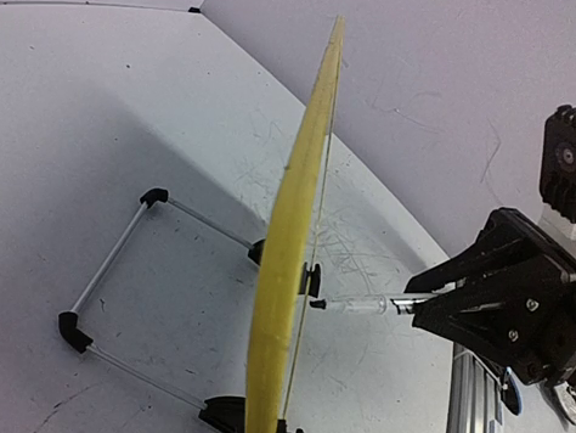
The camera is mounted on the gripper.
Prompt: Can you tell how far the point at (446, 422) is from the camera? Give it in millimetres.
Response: 393 millimeters

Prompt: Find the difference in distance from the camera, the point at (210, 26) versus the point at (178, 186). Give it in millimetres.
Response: 378 millimeters

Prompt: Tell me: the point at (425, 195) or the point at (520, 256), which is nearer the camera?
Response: the point at (520, 256)

